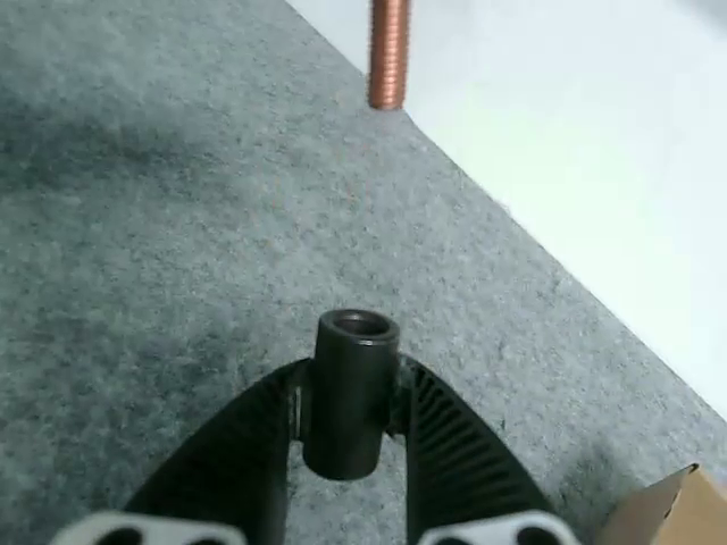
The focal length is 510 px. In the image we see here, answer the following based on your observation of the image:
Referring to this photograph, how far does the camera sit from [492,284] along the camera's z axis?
0.366 meters

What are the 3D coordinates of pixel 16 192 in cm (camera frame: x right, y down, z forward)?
(-15.7, -3.5, 22.3)

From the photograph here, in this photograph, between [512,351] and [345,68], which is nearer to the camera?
[512,351]

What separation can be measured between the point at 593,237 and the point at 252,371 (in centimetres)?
31.9

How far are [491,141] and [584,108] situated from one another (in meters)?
0.081

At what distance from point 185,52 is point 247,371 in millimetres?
267

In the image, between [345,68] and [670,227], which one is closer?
[670,227]

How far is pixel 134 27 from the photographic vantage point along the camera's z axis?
361 millimetres

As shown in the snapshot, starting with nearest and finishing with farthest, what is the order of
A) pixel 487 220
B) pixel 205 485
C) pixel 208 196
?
1. pixel 205 485
2. pixel 208 196
3. pixel 487 220

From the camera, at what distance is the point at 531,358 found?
32.8 centimetres

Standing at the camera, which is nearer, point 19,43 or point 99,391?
point 99,391

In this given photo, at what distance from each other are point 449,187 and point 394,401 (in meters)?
0.339

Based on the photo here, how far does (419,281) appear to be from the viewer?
0.325m

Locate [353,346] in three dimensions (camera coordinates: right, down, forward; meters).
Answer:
(-0.005, 0.016, 0.111)

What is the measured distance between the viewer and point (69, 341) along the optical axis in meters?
0.191

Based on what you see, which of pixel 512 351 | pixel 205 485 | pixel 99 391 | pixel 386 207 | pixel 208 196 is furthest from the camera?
pixel 386 207

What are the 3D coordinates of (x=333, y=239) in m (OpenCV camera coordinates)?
(-0.026, -0.021, 0.310)

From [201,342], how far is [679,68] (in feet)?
1.204

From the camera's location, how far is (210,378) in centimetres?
20.8

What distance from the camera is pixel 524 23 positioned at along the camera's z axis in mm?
417

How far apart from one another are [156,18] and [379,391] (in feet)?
1.259

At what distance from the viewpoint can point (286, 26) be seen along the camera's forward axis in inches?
19.81

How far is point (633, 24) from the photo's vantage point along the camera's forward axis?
37.3cm
